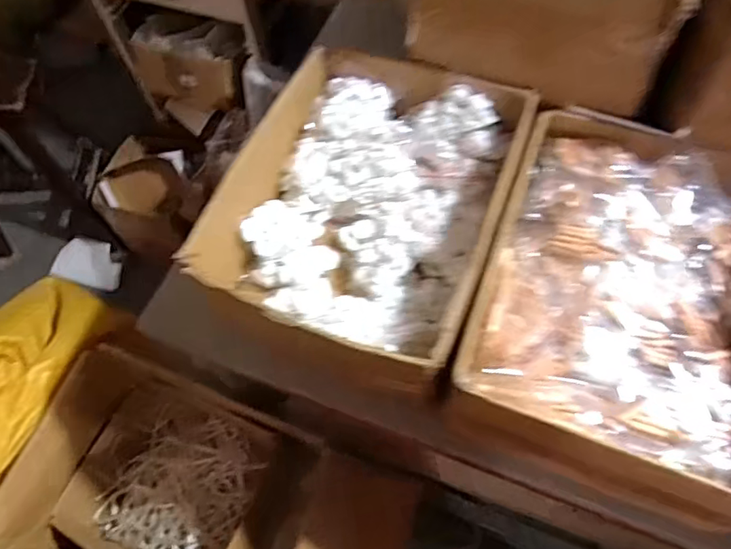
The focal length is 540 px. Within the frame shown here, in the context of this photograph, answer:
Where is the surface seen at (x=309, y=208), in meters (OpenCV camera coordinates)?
(-0.062, -0.074, 0.598)

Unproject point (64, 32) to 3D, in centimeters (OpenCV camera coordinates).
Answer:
(-101.4, -81.4, 177.3)

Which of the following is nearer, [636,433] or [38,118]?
[636,433]

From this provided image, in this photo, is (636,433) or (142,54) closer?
(636,433)

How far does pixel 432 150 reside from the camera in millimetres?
585

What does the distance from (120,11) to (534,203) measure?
1084 mm

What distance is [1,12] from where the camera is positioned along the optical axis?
1602mm

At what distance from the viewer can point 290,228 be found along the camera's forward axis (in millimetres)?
581

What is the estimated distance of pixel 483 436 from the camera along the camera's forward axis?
0.501 m

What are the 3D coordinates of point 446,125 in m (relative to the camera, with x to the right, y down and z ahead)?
(0.086, -0.158, 0.566)

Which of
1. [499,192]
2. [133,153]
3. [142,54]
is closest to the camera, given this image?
[499,192]

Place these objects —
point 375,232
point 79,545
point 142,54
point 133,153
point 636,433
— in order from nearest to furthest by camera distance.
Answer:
1. point 636,433
2. point 375,232
3. point 79,545
4. point 142,54
5. point 133,153

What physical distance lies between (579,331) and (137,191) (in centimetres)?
128.0

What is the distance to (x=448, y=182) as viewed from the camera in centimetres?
58.4

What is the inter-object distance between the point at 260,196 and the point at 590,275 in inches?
13.36

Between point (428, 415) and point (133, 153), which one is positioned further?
point (133, 153)

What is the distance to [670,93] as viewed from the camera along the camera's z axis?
533mm

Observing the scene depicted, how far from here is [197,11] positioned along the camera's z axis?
3.529 feet

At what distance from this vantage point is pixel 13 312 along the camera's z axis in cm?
96.4

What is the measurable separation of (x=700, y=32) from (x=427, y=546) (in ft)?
3.593

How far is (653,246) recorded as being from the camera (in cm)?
49.9

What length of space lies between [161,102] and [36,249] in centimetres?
59.2

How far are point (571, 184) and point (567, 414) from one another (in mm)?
215
